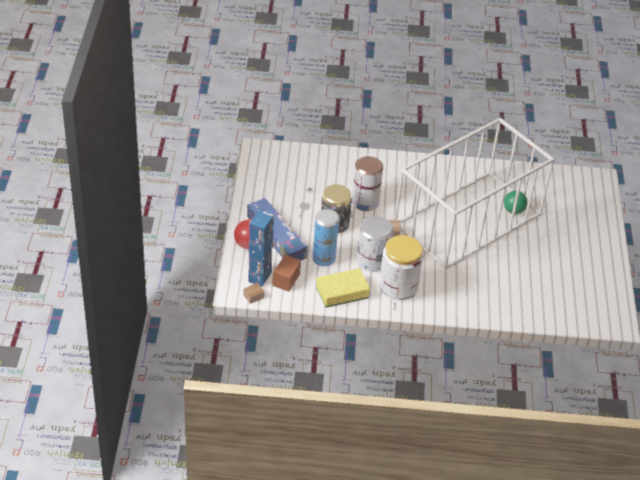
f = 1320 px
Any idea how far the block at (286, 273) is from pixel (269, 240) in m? 0.09 meters
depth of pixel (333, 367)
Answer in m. 3.62 meters
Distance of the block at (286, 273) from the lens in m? 2.86 meters
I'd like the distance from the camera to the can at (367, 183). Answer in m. 3.01 meters
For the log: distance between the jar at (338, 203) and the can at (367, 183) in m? 0.10 meters
